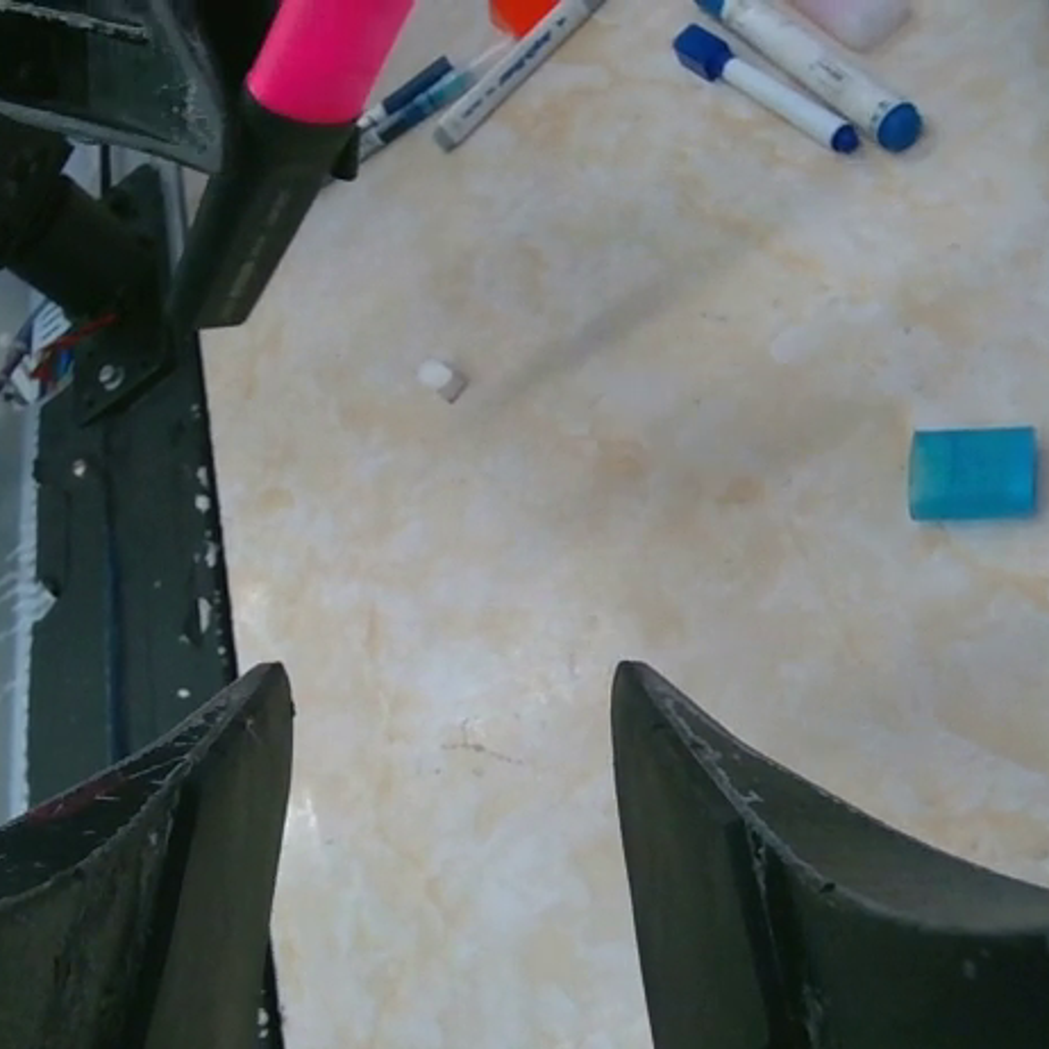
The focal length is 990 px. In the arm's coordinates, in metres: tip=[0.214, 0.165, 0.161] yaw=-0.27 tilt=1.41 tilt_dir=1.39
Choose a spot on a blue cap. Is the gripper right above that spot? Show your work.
Blue cap: at (702, 51)
Going straight down, the gripper lands at: (743, 873)
Offset right in the image ≈ 0.033 m (as if seen from straight overhead; perspective puts the point's pixel left of the landing spot)
Offset up in the image ≈ 0.313 m
Image right, in the arm's axes = (cos(yaw), sin(yaw)) = (cos(-0.27), sin(-0.27)) = (0.964, -0.267)
Image up, in the arm's axes = (-sin(yaw), cos(yaw)) = (0.267, 0.964)
Move = offset right * image right + offset up * image up = 0.033 * (0.964, -0.267) + 0.313 * (0.267, 0.964) = (0.115, 0.293) m
Target = tip + move = (0.214, 0.165) + (0.115, 0.293) = (0.329, 0.458) m
Distance to move = sqrt(0.115^2 + 0.293^2) = 0.315 m
Lined up (within 0.02 m)? 0.315 >= 0.02, so no
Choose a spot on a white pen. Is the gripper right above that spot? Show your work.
White pen: at (536, 46)
Going straight down, the gripper lands at: (743, 873)
Offset right in the image ≈ -0.042 m
Offset up in the image ≈ 0.377 m
Image right, in the arm's axes = (cos(yaw), sin(yaw)) = (cos(-0.27), sin(-0.27)) = (0.964, -0.267)
Image up, in the arm's axes = (-sin(yaw), cos(yaw)) = (0.267, 0.964)
Move = offset right * image right + offset up * image up = -0.042 * (0.964, -0.267) + 0.377 * (0.267, 0.964) = (0.060, 0.375) m
Target = tip + move = (0.214, 0.165) + (0.060, 0.375) = (0.274, 0.540) m
Distance to move = sqrt(0.060^2 + 0.375^2) = 0.380 m
Lined up (within 0.02 m)? 0.380 >= 0.02, so no
